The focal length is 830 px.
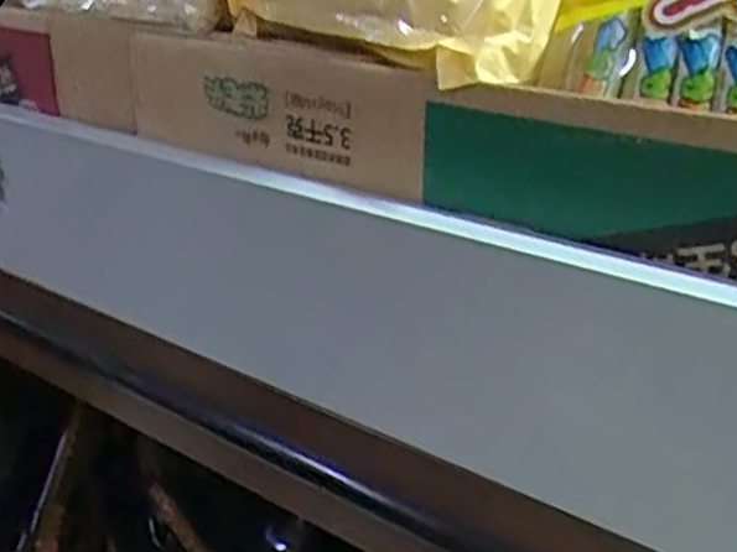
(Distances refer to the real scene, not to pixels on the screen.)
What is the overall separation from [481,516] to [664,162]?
0.23m

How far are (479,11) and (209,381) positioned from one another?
32.8 centimetres

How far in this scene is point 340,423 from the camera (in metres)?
0.54

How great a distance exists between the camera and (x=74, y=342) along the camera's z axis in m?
0.70

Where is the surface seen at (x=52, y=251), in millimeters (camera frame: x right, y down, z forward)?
(-281, -21, 740)

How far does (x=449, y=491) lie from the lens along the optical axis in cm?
50.4

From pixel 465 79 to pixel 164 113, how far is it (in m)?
0.24

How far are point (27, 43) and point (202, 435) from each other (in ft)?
1.15

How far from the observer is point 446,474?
502 millimetres

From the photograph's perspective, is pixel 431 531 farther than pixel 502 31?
Yes

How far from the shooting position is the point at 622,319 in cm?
41.3

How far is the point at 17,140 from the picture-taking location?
723 millimetres

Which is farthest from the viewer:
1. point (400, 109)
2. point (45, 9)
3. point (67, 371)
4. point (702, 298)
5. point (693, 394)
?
point (67, 371)

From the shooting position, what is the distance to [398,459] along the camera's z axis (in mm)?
522

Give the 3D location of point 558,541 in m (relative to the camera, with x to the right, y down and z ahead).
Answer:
(0.106, 0.148, 0.465)

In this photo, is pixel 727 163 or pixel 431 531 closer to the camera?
pixel 727 163

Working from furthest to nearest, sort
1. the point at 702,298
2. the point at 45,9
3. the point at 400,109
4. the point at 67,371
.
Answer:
1. the point at 67,371
2. the point at 45,9
3. the point at 400,109
4. the point at 702,298

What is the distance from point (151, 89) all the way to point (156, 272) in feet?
0.54

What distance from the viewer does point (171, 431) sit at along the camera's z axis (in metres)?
0.66

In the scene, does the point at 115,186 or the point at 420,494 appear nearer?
the point at 420,494

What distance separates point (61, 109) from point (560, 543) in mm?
508

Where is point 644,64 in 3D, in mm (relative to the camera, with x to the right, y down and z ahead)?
(151, -116, 455)

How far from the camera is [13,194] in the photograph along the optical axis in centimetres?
74.2
